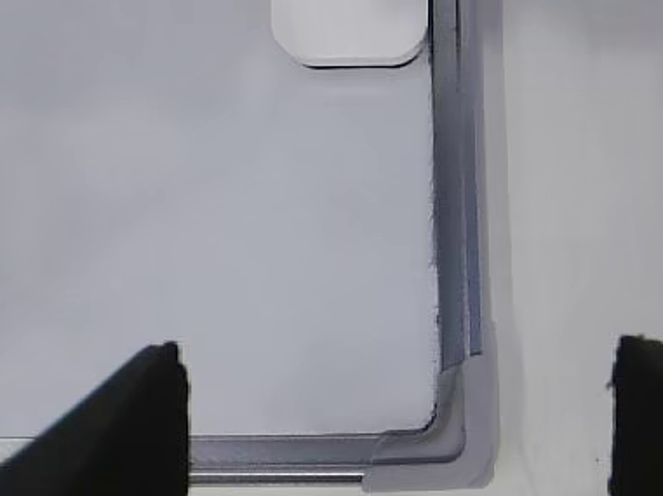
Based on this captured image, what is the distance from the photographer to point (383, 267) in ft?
1.11

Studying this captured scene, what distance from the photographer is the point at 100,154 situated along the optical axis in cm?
36.6

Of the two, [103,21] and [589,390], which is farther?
[103,21]

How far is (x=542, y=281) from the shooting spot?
332 millimetres

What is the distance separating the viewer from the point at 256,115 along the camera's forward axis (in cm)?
35.8

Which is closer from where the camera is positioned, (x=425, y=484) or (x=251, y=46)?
(x=425, y=484)

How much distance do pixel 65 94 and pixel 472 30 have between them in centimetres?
17.5

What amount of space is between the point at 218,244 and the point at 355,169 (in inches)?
2.50

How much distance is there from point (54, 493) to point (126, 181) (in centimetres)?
28.9

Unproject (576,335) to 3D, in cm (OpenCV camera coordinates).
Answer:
(9.5, 3.4, 32.7)

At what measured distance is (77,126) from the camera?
37.0 cm

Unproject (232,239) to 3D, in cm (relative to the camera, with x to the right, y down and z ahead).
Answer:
(-4.0, -0.4, 35.1)

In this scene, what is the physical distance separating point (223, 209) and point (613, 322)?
162 mm

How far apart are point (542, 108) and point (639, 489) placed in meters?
0.26

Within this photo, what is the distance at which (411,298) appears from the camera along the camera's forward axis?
13.09 inches

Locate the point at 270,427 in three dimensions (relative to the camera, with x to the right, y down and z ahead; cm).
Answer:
(-2.3, 6.9, 33.5)

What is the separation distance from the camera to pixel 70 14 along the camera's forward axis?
14.93 inches

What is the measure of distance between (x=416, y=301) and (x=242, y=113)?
0.11 m

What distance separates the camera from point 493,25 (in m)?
0.35

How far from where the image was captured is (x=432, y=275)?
332 millimetres
